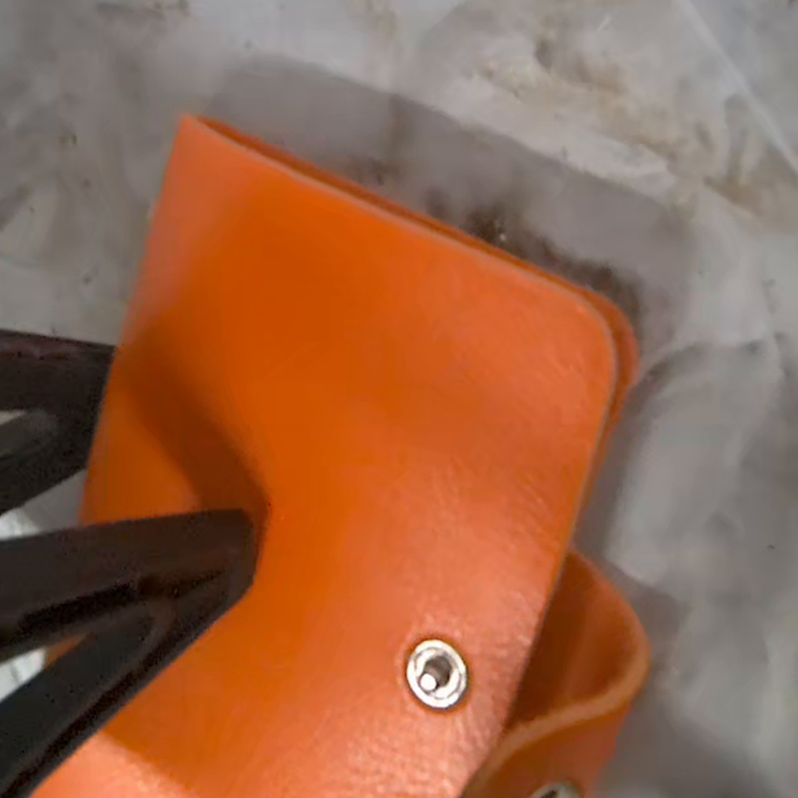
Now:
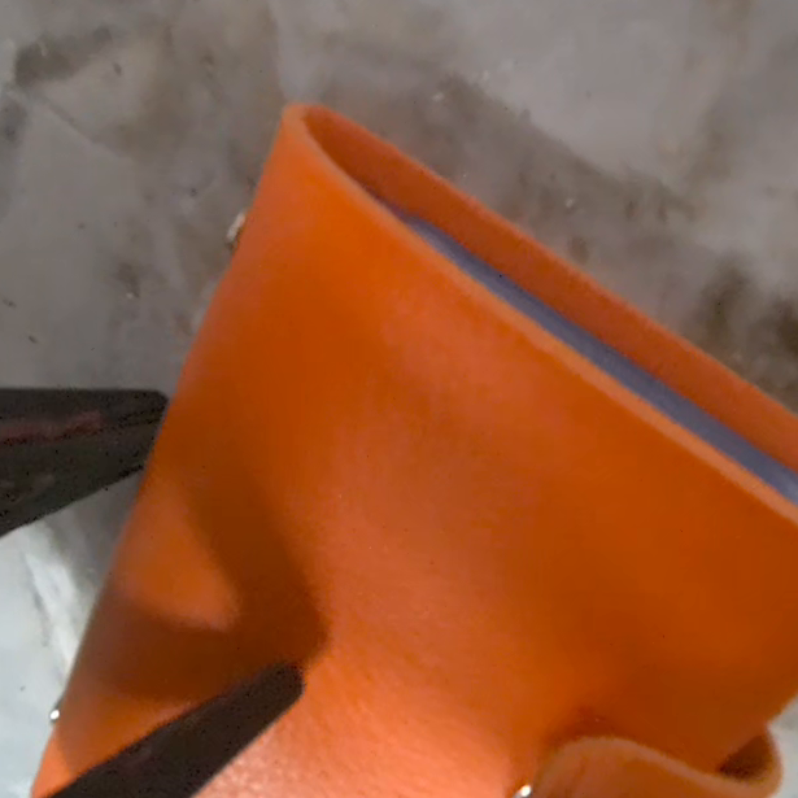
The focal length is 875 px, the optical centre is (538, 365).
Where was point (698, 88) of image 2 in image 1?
[379, 86]
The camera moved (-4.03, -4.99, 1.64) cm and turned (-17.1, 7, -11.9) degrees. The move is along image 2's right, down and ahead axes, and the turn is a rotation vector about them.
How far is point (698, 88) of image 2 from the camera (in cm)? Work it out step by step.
In image 1: (379, 86)
Lens distortion: small, but non-square pixels can throw off triangulation
Depth by eye ≈ 8.7 cm
